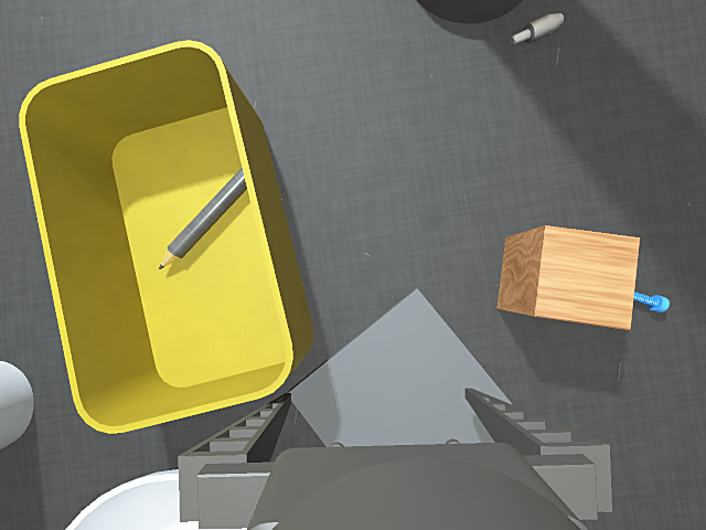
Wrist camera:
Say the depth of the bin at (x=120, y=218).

199 mm.

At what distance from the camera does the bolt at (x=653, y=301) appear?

180 mm.

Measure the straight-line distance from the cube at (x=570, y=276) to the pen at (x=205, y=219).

200 mm.

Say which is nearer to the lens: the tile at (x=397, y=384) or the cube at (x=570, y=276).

The cube.

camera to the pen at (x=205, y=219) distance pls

188 mm.

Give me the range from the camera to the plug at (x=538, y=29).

188 mm.

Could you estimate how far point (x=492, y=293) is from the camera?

191 mm.

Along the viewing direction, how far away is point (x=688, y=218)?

188 mm.

